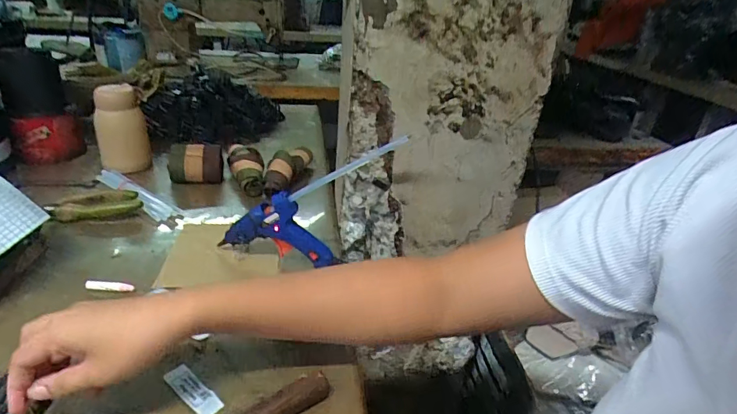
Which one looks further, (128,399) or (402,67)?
(402,67)

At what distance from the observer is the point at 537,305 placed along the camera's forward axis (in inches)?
12.75

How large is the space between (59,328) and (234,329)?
115 millimetres

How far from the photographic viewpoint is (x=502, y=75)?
44.6 cm

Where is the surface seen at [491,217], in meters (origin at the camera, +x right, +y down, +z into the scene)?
(0.152, 0.013, 0.535)

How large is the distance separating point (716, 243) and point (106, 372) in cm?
37.4

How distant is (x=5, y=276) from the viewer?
17.90 inches

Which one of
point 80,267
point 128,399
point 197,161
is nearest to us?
point 128,399

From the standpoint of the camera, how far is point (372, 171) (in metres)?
0.494

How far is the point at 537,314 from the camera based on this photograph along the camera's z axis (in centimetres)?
32.8

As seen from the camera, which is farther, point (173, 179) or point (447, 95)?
point (173, 179)

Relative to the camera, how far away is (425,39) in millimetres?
417

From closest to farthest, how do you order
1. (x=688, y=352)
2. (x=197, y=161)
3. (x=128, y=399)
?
(x=688, y=352) < (x=128, y=399) < (x=197, y=161)

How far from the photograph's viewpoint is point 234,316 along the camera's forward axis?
1.077 ft

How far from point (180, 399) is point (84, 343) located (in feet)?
0.323

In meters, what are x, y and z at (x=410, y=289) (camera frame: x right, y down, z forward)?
(0.034, 0.066, 0.346)

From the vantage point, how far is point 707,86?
5.977ft

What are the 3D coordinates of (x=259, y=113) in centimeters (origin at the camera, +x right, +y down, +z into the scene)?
(-24.2, -20.8, 96.7)

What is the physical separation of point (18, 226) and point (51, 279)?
74mm

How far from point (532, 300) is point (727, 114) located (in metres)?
2.185

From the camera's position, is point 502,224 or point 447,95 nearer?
point 447,95

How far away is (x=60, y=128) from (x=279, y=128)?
0.408 meters

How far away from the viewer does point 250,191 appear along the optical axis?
673 mm
